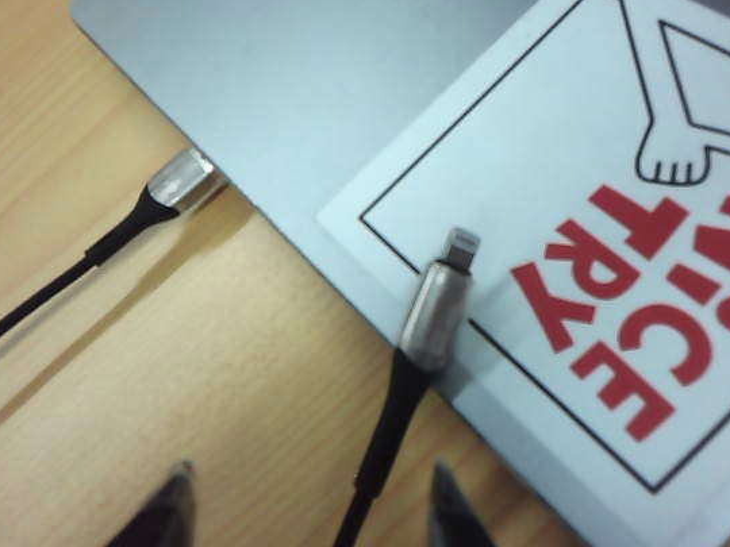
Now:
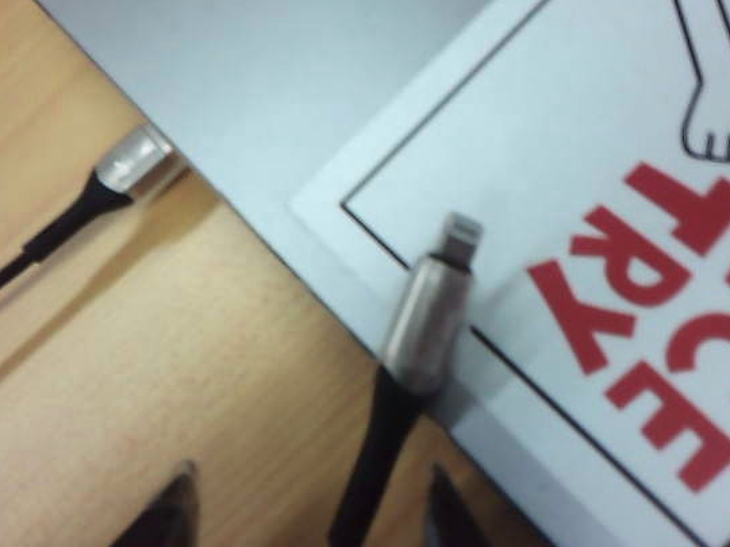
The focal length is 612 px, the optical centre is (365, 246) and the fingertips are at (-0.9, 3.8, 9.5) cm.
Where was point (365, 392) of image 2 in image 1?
[381, 371]
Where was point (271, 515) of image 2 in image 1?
[298, 475]
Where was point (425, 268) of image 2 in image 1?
[432, 271]
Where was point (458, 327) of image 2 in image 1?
[460, 319]
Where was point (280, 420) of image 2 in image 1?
[307, 397]
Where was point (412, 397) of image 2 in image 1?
[423, 373]
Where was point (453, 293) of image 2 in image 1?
[455, 291]
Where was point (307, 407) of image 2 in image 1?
[330, 385]
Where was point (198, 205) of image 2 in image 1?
[234, 216]
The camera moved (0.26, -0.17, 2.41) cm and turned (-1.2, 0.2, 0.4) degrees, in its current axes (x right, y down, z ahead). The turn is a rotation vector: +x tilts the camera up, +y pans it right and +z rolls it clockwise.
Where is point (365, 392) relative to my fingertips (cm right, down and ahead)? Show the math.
In image 1: (381, 371)
Lens distortion: small
Without the rotation = (381, 371) rotated by (1.2, -0.2, -0.4) degrees = (380, 358)
Shift in y = 358 − 392 = -34 px
Pixels from centre = 358 − 246 = 112 px
Depth = (focal length × move down − pixels from centre × move ahead) / shift = (612 × (-0.17) − 112 × 2.41) / (-34) = (-104.04 − 269.92) / (-34) = -373.96 / (-34) = 11.0 cm
Right of the camera = (x − centre x) × depth / focal length = (365 − 365) × 11.0 / 612 = 0.0 cm
Down from the camera = (y − centre y) × depth / focal length = (392 − 246) × 11.0 / 612 = 2.6 cm
Offset = (right, down, depth) − fingertips = (0.0, 2.6, 11.0) − (-0.9, 3.8, 9.5) = (0.9, -1.2, 1.5) cm
Between the fingers? no
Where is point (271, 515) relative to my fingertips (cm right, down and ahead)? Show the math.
In image 1: (298, 475)
Lens distortion: small
Without the rotation = (298, 475) rotated by (1.2, -0.2, -0.4) degrees = (298, 461)
Shift in y = 461 − 515 = -54 px
Pixels from centre = 461 − 246 = 215 px
Depth = (focal length × move down − pixels from centre × move ahead) / shift = (612 × (-0.17) − 215 × 2.41) / (-54) = (-104.04 − 518.15) / (-54) = -622.19 / (-54) = 11.5 cm
Right of the camera = (x − centre x) × depth / focal length = (271 − 365) × 11.5 / 612 = -1.8 cm
Down from the camera = (y − centre y) × depth / focal length = (515 − 246) × 11.5 / 612 = 5.1 cm
Offset = (right, down, depth) − fingertips = (-1.8, 5.1, 11.5) − (-0.9, 3.8, 9.5) = (-0.9, 1.3, 2.0) cm
Between the fingers? no
